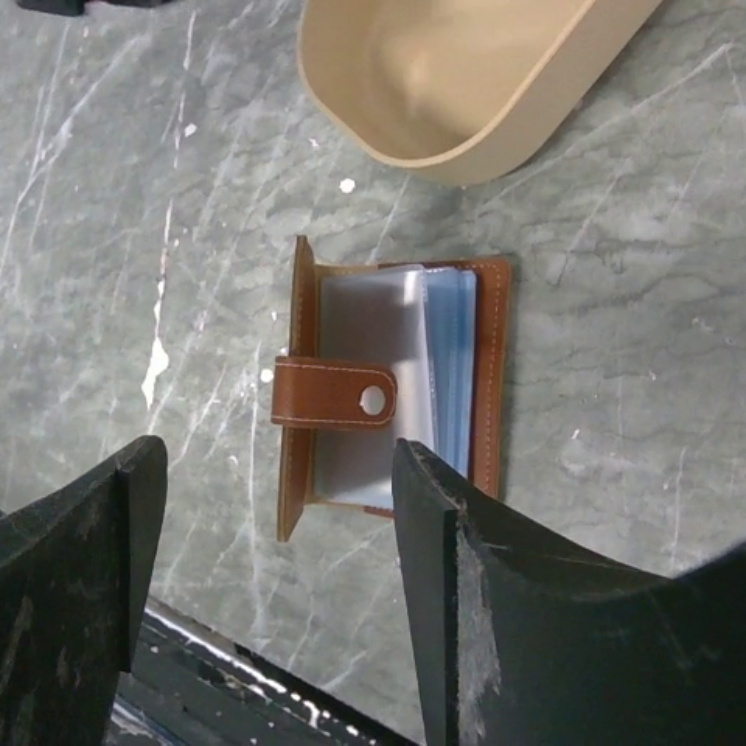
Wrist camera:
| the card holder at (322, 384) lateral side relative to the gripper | right |
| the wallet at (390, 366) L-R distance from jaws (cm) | right 3.8 |
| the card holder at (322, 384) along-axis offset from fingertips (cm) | 6.5 |
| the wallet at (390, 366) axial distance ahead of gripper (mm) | 83 |
